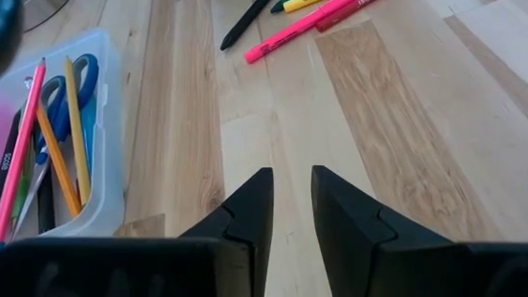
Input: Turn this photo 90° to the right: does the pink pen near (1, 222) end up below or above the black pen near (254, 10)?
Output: above
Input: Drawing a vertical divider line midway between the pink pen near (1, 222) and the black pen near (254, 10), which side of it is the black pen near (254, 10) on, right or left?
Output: right
